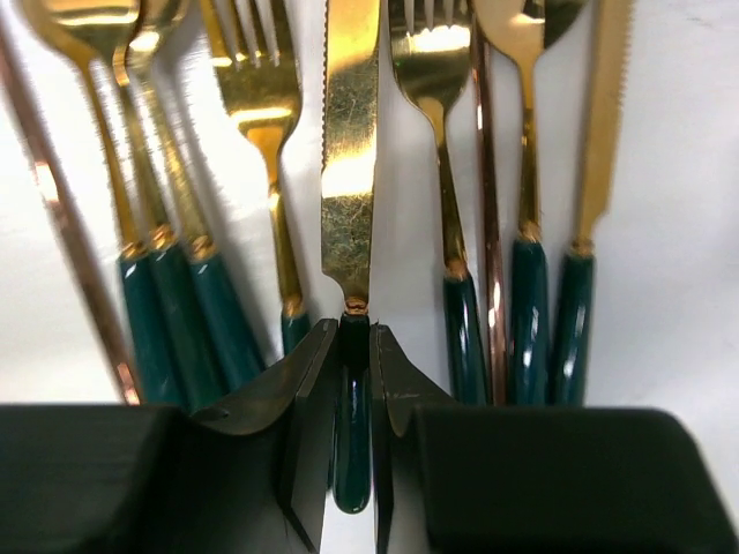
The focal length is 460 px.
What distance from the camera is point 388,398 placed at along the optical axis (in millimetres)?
83

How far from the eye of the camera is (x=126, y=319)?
156mm

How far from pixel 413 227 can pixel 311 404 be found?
3.18 inches

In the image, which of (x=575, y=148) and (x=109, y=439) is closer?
(x=109, y=439)

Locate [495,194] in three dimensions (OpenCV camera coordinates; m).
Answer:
(0.042, -0.029, 0.149)

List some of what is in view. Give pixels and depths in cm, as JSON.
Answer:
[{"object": "thin copper-brown stick", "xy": [487, 208], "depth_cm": 15.0}, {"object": "gold knife", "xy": [350, 139], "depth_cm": 12.9}]

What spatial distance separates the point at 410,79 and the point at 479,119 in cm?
2.5

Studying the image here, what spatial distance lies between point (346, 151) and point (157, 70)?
0.197 feet

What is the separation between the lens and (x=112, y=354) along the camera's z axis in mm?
159

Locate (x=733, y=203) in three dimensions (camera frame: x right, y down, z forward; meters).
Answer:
(0.128, -0.027, 0.158)

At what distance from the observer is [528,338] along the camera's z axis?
0.162 m

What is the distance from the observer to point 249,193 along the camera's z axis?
0.475ft

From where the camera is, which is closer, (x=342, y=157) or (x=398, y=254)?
(x=342, y=157)

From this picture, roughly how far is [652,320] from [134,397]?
196 millimetres

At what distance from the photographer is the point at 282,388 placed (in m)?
0.089

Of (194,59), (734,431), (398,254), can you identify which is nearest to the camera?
(194,59)

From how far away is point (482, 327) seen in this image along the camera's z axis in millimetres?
167

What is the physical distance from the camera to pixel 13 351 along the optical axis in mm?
158
